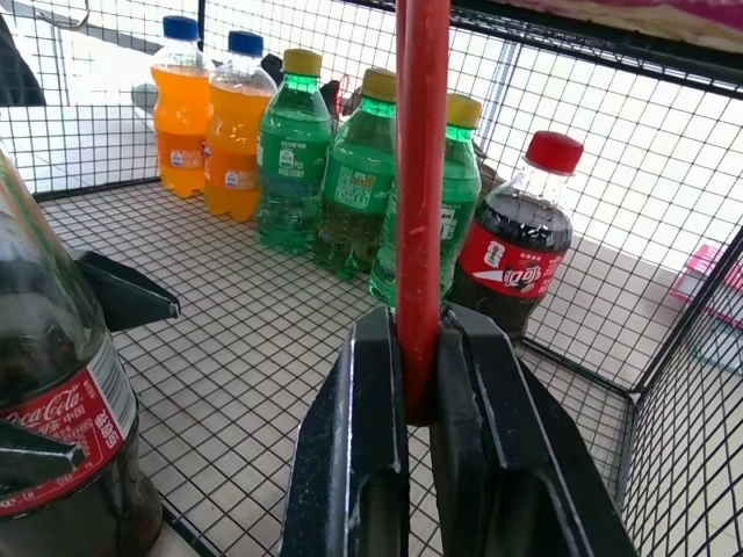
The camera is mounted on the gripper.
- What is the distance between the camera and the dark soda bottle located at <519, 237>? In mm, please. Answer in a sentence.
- Seen from the camera, the dark soda bottle located at <519, 237> lies at a depth of 273 mm.
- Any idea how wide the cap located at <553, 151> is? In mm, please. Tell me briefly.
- Edge to edge, the cap located at <553, 151> spans 29 mm.
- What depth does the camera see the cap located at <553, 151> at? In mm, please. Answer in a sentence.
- Along the camera's viewing axis, the cap located at <553, 151> is 261 mm out.
